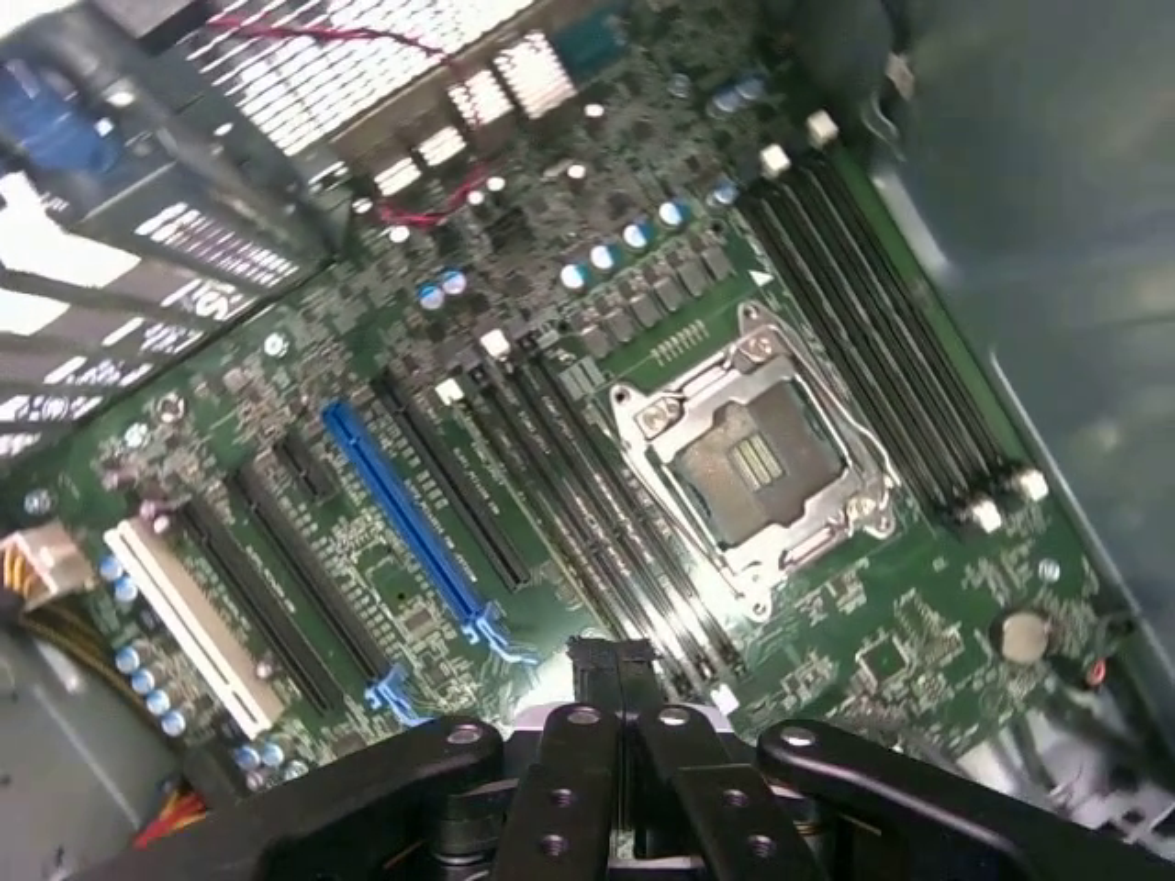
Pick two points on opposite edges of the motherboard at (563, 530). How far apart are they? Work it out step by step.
True size ≈ 30.5 cm
Edges: (234, 761), (924, 278)
Apparent size = √((924 − 234)² + (761 − 278)²) = 842 px
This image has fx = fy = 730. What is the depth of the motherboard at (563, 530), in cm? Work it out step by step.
Depth = focal length × true size ÷ apparent size = 730 × 30.5 ÷ 842 = 26.4 cm
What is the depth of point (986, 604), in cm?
27.5
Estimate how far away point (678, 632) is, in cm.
26.6
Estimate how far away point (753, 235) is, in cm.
26.1
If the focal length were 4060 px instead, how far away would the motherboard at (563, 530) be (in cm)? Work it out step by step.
Depth = focal length × true size ÷ apparent size = 4060 × 30.5 ÷ 842 = 147.1 cm
